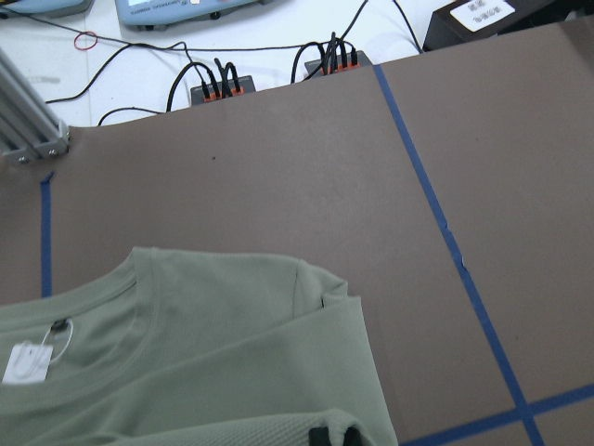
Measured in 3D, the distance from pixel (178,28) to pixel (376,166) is forty-six centimetres.
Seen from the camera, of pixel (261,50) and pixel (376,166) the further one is pixel (261,50).
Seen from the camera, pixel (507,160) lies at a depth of forty-seven centimetres.
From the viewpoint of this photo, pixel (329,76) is fifty-three centimetres away.
